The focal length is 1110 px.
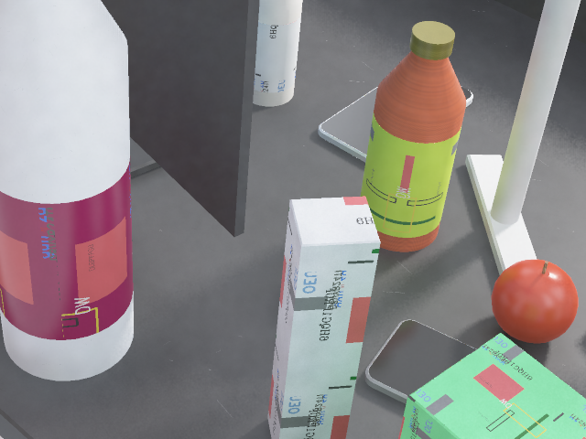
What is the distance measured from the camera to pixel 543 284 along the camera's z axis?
76.7 cm

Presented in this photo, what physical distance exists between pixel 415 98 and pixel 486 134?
227mm

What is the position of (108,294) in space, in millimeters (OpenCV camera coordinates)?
(-117, 48, 708)

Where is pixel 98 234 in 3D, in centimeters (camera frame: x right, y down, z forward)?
(-11.6, 0.9, 66.9)

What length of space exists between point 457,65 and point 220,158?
417mm

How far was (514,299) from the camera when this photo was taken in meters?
0.770

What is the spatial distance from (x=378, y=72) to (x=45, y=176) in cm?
49.1

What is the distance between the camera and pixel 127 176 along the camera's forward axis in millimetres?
673

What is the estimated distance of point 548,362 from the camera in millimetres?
787

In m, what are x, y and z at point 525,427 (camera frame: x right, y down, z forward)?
(0.111, 0.100, 0.531)

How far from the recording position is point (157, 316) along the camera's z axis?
2.595ft

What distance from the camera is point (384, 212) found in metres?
0.843

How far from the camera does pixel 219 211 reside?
75.2 cm

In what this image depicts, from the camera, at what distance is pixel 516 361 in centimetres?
56.2

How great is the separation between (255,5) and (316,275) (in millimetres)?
161

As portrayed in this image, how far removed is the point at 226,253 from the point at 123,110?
0.764ft

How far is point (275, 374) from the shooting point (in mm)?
689

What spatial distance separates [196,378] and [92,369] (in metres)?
0.069
